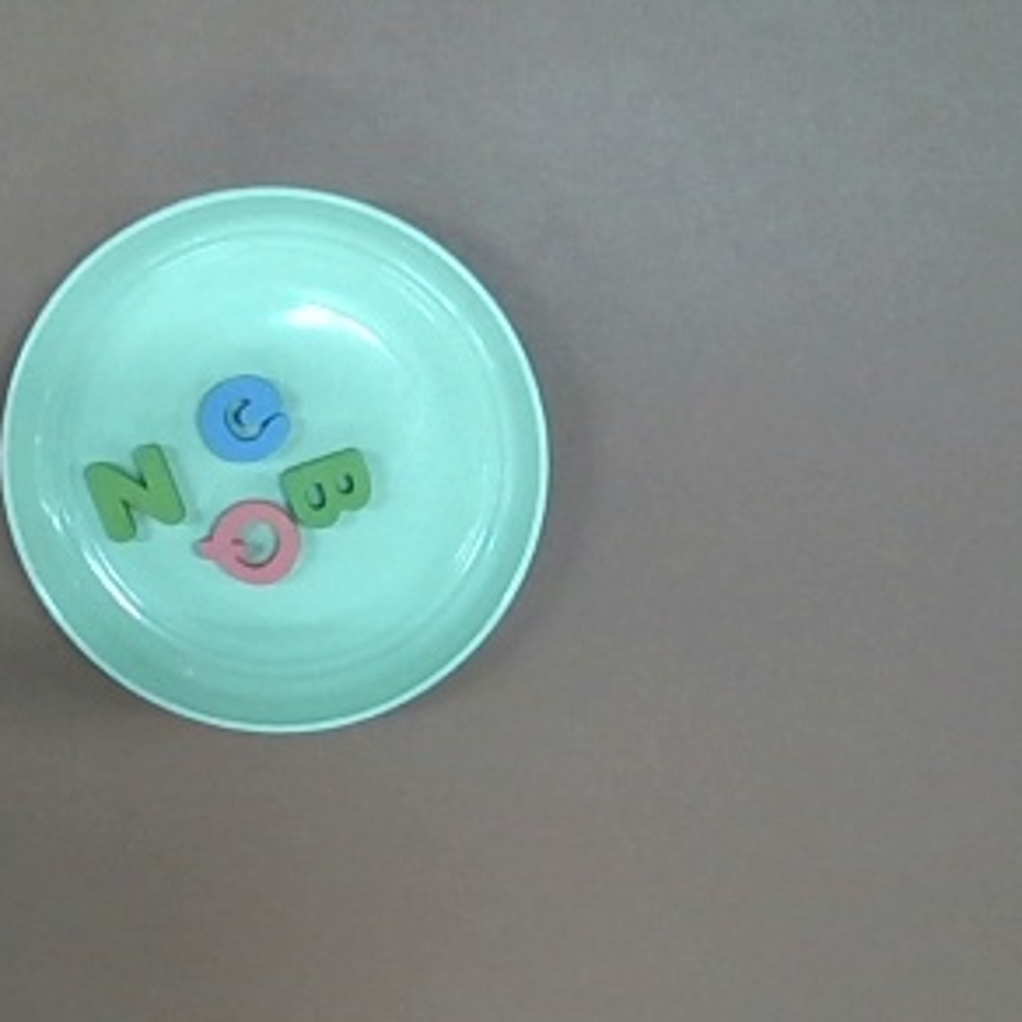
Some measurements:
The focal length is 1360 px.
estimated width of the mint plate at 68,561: 7.8 in
